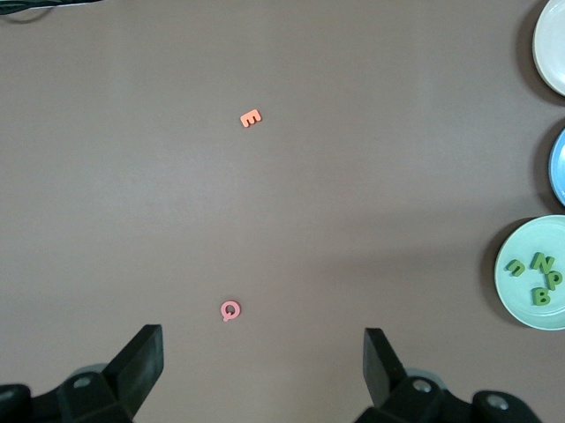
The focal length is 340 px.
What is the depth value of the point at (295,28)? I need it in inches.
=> The camera is 23 in from the point at (295,28).
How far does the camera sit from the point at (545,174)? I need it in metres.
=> The camera is 0.59 m from the point at (545,174).
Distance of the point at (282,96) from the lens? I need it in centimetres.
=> The point at (282,96) sits about 58 cm away.
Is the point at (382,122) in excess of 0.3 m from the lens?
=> Yes.
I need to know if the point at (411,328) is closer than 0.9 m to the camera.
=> Yes.
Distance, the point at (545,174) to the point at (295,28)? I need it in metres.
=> Straight line: 0.50 m.
